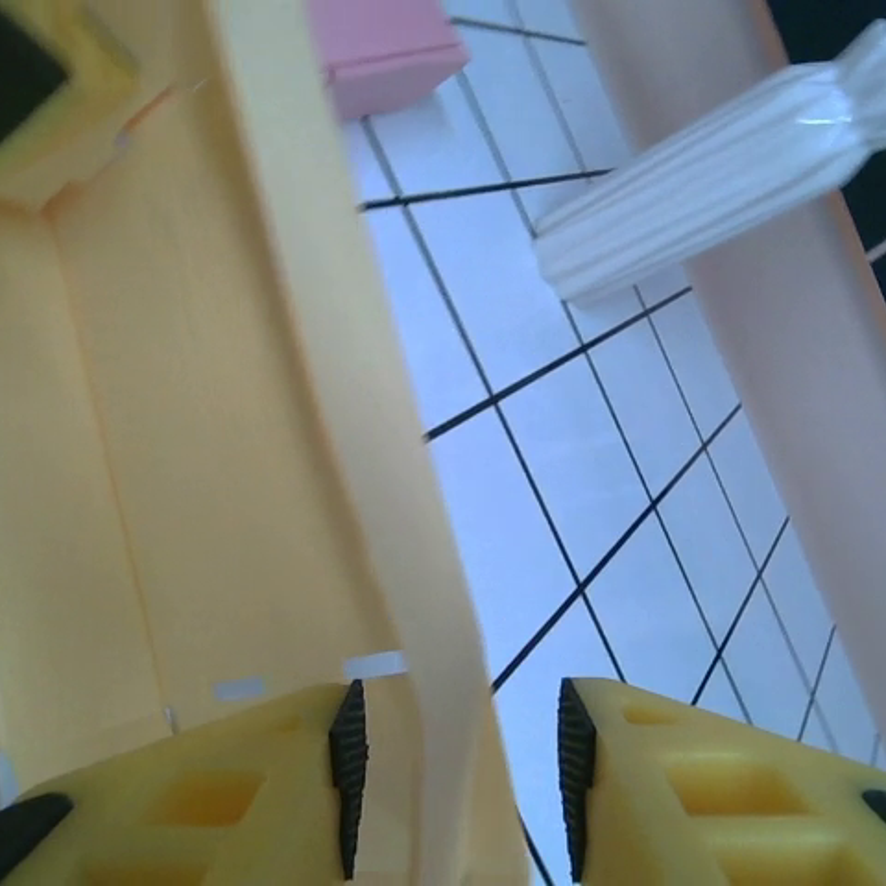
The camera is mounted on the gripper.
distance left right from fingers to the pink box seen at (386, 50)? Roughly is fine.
26 millimetres left
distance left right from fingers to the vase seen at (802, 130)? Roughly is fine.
150 millimetres right
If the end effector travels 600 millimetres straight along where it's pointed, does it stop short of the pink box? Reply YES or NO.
NO
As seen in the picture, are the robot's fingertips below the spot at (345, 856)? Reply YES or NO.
NO
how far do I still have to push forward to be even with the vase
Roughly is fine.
273 millimetres
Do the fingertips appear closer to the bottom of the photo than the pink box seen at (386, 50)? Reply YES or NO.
YES
